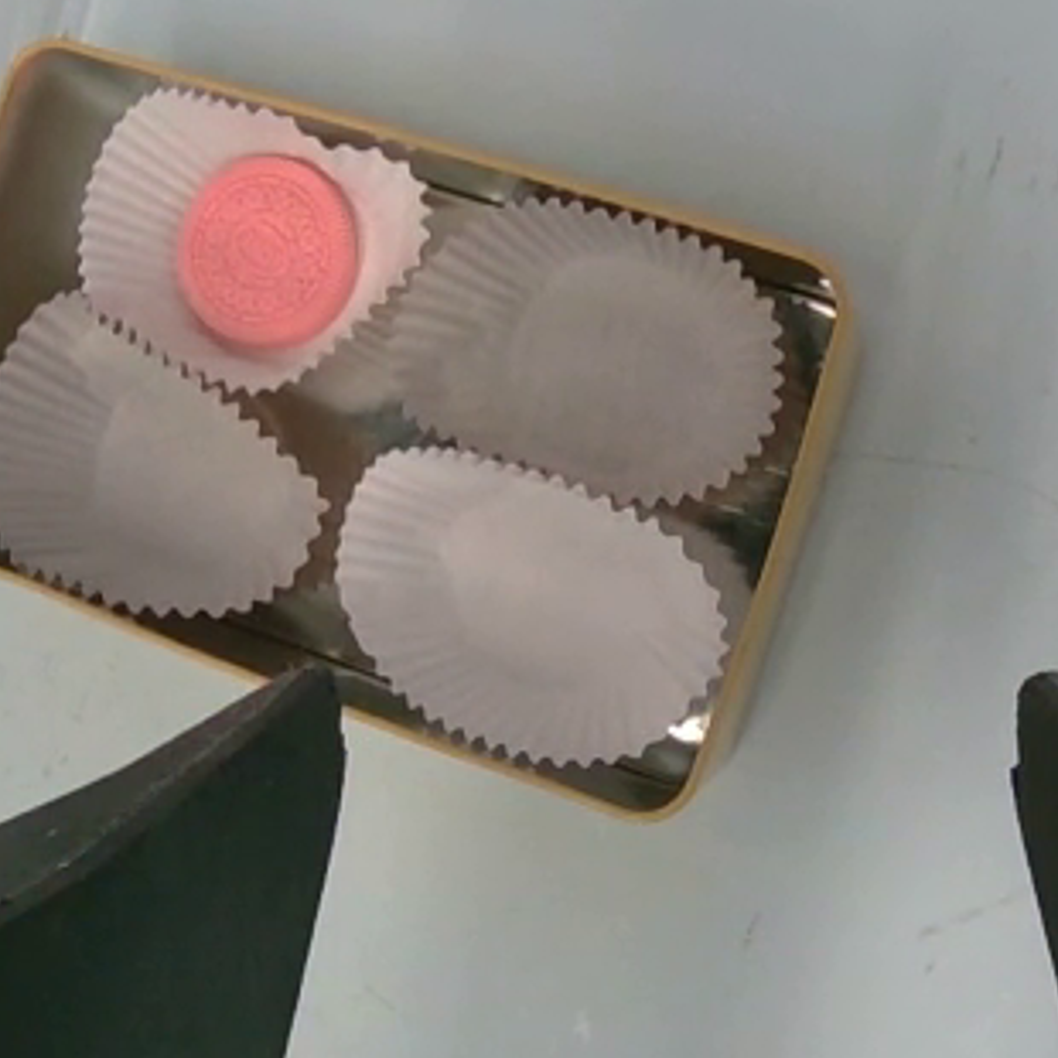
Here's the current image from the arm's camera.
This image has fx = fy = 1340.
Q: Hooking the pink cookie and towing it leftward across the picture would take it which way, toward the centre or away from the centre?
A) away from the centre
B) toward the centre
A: A
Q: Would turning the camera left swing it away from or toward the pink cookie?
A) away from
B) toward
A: B
